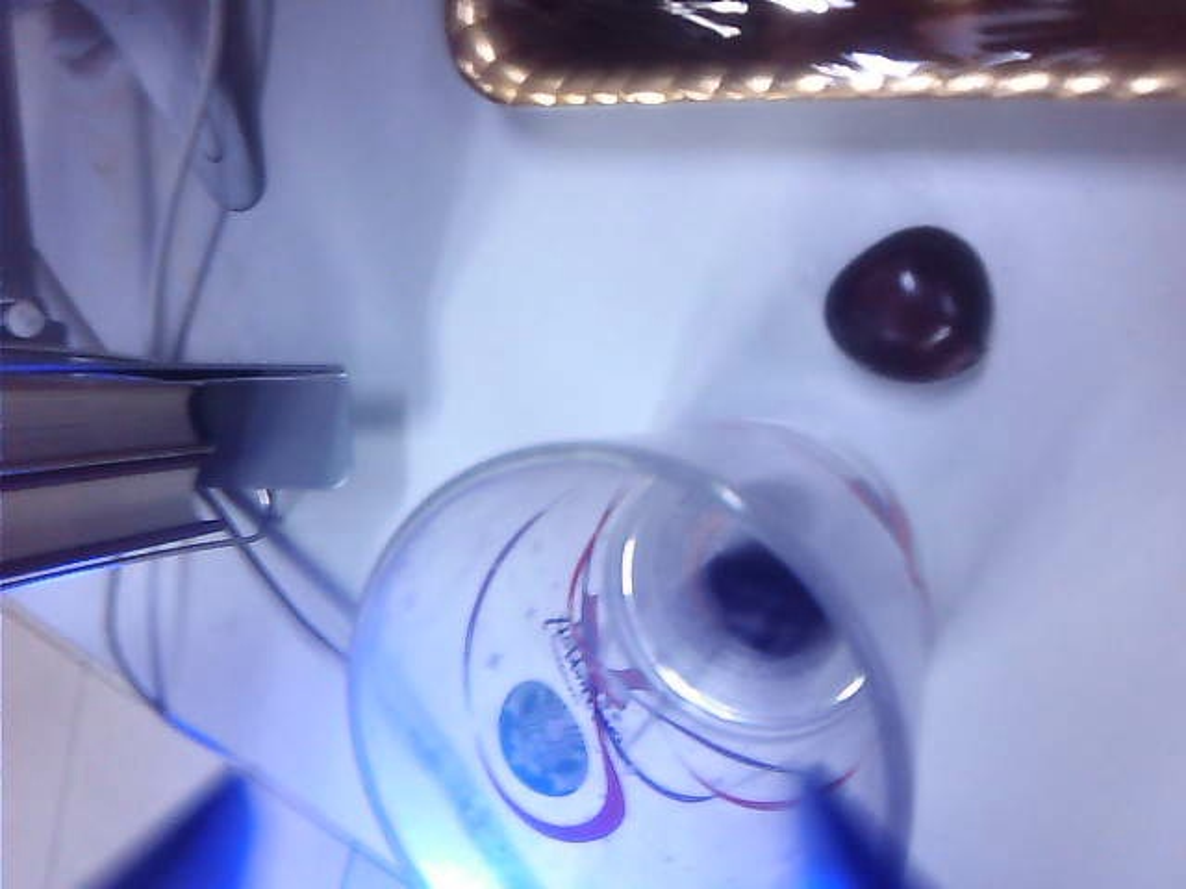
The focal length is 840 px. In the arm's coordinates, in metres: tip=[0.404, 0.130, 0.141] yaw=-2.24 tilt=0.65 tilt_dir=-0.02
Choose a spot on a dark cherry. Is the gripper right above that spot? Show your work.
Dark cherry: at (764, 601)
Where the gripper would land: (757, 594)
Error right in the picture: about 0.001 m
Error up in the picture: about -0.002 m
Picture right, in the arm's axes = (cos(yaw), sin(yaw)) = (cos(-2.24), sin(-2.24)) = (-0.620, -0.784)
Picture up, in the arm's axes = (-sin(yaw), cos(yaw)) = (0.784, -0.620)
Move = error right * picture right + error up * picture up = 0.001 * (-0.620, -0.784) + (-0.002) * (0.784, -0.620) = (-0.002, 0.000) m
Goal = tip + move = (0.404, 0.130) + (-0.002, 0.000) = (0.402, 0.130) m
Length of the move = sqrt((-0.002)^2 + 0.000^2) = 0.002 m
Lined up (within 0.02 m)? 0.002 < 0.02, so yes
